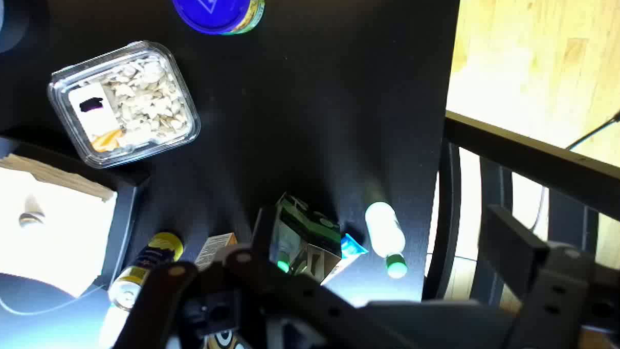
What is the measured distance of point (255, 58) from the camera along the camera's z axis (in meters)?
0.547

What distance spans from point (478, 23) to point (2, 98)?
1.261m

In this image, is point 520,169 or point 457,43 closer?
point 520,169

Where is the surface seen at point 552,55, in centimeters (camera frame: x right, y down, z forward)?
(80.1, -39.4, 124.3)

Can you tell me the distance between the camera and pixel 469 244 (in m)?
1.453

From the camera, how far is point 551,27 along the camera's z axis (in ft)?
3.990

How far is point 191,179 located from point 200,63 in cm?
18.6

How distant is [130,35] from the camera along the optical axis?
0.540 metres

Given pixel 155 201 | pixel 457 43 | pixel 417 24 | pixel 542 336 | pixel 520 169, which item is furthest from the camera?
pixel 457 43

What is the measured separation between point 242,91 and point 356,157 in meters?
0.204

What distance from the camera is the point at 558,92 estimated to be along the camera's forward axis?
1.282 m

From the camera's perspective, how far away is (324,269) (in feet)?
1.786

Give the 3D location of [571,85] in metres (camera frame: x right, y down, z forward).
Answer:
(0.884, -0.300, 1.273)

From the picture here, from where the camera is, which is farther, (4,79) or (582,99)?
(582,99)

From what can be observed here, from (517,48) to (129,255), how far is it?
1.287 meters

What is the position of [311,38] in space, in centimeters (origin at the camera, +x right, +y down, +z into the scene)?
(0.2, -19.4, 53.5)

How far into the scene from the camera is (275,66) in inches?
21.65

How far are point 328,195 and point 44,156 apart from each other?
0.435 meters

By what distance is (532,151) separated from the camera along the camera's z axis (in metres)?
0.431

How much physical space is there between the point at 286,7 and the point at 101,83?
0.895 feet

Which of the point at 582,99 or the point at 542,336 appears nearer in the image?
the point at 542,336

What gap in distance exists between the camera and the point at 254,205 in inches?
24.71

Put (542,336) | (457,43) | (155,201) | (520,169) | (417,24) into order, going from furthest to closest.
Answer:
(457,43), (155,201), (417,24), (520,169), (542,336)
